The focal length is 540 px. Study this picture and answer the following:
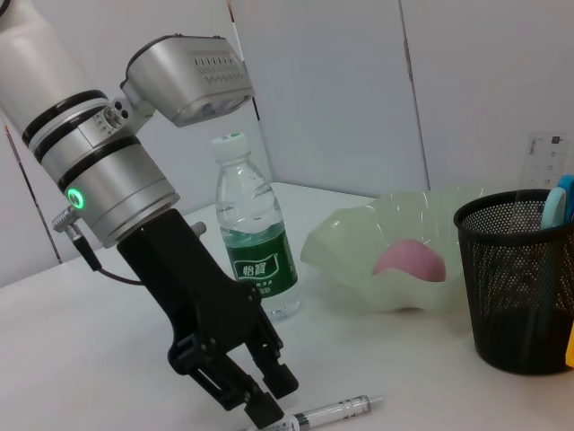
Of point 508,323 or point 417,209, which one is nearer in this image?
point 508,323

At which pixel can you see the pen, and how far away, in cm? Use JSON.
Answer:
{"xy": [336, 412], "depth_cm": 37.2}

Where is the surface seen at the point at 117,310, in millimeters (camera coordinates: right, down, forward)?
(-202, 108, 630)

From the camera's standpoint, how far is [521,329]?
0.356 m

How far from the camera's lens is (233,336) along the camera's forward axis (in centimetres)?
32.4

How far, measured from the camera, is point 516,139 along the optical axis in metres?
0.561

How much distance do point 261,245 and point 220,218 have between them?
0.046 m

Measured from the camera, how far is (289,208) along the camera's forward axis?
0.852 metres

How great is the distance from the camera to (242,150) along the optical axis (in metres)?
0.474

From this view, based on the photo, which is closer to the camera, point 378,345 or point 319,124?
point 378,345

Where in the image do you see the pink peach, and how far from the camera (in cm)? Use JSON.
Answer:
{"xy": [410, 259], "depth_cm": 46.8}

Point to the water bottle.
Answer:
(256, 247)

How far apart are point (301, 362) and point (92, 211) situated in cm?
21.4

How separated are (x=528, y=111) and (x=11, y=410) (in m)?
0.550

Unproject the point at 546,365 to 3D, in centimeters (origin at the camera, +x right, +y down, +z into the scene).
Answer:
(16.5, 9.7, 35.7)

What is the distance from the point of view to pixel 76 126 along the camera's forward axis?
1.004 feet

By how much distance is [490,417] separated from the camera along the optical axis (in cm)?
33.7

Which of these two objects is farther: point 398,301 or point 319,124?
point 319,124

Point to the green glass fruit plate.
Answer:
(355, 256)

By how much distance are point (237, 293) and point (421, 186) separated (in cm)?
43.4

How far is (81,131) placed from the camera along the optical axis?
307 mm
